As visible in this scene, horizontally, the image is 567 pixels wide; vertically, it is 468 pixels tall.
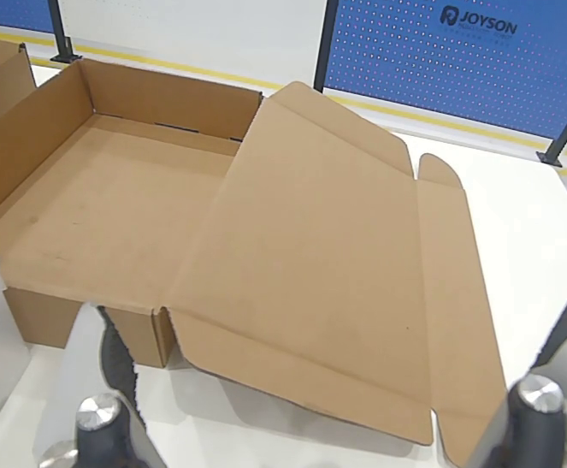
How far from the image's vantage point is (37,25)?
2.56m

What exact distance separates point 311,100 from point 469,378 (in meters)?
0.35

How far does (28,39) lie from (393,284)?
3.03 metres

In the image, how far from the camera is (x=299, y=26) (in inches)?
89.86

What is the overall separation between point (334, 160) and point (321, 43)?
209.9cm

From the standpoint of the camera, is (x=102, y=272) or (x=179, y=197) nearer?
(x=102, y=272)

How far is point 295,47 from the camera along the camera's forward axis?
235.8 centimetres

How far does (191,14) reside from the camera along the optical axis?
92.91 inches

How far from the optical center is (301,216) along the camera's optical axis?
0.36 metres

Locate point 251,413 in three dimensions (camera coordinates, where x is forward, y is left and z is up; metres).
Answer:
(0.275, 0.022, -0.124)

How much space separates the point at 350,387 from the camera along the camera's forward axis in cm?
26.0

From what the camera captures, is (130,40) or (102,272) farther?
(130,40)

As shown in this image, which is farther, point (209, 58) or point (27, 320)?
point (209, 58)

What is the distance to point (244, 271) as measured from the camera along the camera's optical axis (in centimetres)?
29.5

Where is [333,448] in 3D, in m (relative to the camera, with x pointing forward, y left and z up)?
(0.260, -0.034, -0.144)

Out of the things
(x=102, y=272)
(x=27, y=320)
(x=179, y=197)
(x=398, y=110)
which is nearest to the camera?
(x=27, y=320)

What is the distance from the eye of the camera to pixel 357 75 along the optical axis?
7.844 feet

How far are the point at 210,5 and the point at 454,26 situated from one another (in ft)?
4.19

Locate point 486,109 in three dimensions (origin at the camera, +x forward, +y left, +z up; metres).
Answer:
(2.360, -1.185, 0.727)

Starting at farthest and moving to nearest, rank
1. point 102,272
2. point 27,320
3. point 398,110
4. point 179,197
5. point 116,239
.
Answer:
point 398,110
point 179,197
point 116,239
point 102,272
point 27,320

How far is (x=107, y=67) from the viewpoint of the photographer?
495 mm

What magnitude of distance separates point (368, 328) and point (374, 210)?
0.479 ft

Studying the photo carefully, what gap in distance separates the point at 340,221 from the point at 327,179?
0.06 m
